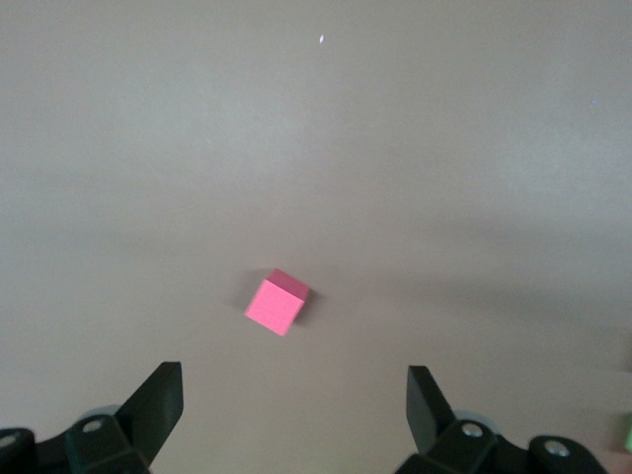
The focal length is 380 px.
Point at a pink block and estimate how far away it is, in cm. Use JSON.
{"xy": [279, 298], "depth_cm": 51.4}
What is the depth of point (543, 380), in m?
0.556
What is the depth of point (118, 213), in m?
0.576
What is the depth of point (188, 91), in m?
0.533
